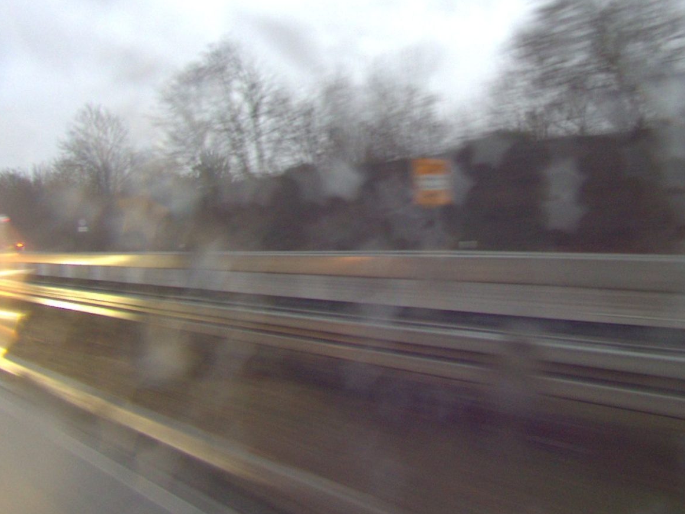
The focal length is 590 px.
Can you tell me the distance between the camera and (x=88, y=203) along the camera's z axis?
56908 millimetres

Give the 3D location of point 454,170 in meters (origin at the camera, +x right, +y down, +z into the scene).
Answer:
(5.04, -3.79, 26.05)

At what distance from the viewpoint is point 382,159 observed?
98.8ft

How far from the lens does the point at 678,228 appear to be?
758 inches

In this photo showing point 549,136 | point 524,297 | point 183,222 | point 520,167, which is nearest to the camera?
point 524,297

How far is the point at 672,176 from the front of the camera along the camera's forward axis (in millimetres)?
19124

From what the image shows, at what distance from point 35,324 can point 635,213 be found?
1940cm

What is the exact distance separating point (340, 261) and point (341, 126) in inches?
273

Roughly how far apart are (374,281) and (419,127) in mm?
21614

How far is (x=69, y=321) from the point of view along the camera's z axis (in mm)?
10598

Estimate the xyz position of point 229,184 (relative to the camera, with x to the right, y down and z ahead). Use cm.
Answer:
(-873, -558, 4741)

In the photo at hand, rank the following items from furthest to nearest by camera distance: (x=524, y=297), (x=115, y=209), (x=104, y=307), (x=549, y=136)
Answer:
(x=115, y=209)
(x=549, y=136)
(x=104, y=307)
(x=524, y=297)

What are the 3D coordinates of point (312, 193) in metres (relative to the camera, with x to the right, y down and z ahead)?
(-1.62, -3.60, 34.53)

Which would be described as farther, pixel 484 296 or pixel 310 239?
pixel 310 239

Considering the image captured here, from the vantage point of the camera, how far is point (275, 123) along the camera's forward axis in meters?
37.5

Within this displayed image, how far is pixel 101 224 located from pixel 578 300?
194 feet

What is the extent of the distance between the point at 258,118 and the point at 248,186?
447 centimetres

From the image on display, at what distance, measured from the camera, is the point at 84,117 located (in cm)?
6106

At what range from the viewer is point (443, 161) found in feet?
85.9

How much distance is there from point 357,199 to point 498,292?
84.6 feet

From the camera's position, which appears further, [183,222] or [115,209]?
[115,209]

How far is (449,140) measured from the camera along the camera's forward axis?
25.5 meters

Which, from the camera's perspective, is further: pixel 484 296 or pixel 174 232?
pixel 174 232
